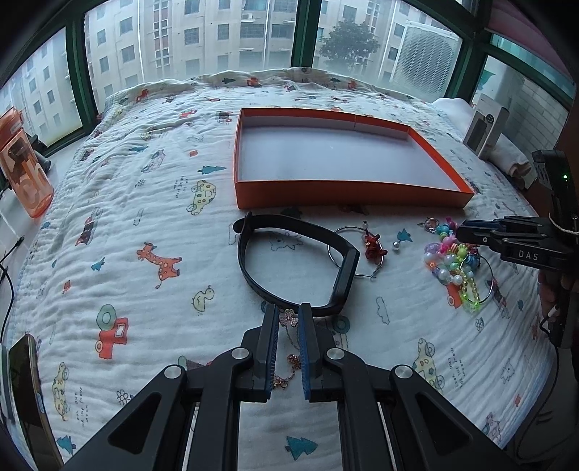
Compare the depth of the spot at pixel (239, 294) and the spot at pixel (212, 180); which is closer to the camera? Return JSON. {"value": "spot at pixel (239, 294)"}
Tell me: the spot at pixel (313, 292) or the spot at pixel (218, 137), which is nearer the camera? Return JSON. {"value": "spot at pixel (313, 292)"}
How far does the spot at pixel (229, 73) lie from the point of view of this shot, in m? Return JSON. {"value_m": 0.401}
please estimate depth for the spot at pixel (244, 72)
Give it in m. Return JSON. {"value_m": 0.418}
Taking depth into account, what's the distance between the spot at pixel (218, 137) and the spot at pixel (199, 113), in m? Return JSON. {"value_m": 0.110}
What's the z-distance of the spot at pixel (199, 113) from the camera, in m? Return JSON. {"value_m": 0.317}
